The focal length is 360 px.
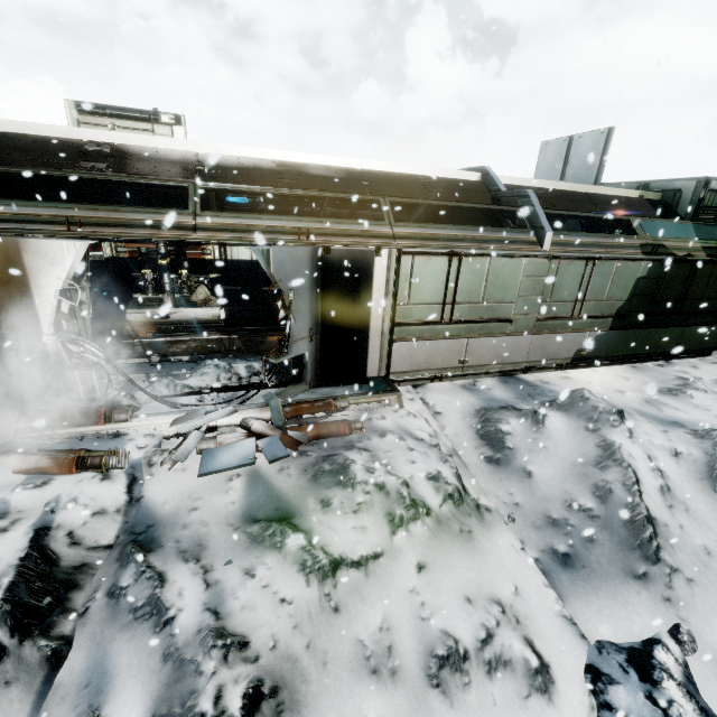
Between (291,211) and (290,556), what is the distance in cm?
1352

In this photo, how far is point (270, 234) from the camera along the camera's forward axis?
6.32 metres

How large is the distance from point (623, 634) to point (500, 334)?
5567 millimetres

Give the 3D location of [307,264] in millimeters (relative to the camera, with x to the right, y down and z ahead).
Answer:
(-873, -1601, 6137)

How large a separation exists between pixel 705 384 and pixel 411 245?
28.6ft

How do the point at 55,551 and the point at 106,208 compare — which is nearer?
the point at 55,551

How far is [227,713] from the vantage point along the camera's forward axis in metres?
2.70

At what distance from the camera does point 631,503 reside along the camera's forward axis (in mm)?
5078

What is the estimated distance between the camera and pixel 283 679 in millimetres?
3158

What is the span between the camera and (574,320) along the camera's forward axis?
28.9 feet

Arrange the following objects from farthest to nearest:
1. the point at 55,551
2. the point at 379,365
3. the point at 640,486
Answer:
1. the point at 379,365
2. the point at 640,486
3. the point at 55,551

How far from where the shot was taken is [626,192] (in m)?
11.7

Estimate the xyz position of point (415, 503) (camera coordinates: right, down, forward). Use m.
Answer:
(0.71, 1.83, 4.52)

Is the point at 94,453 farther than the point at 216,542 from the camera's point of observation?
Yes

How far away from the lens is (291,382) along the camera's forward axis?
24.0 ft

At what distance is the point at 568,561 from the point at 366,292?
17.3 feet

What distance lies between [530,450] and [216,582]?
509 cm

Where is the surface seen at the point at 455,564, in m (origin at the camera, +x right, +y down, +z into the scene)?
(1.18, 2.50, 4.35)

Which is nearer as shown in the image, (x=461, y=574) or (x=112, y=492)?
(x=461, y=574)

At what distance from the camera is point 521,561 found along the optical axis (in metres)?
4.73

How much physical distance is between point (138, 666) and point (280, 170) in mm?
8356

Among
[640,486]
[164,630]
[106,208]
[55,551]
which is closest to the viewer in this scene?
[164,630]

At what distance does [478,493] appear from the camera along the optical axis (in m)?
5.63
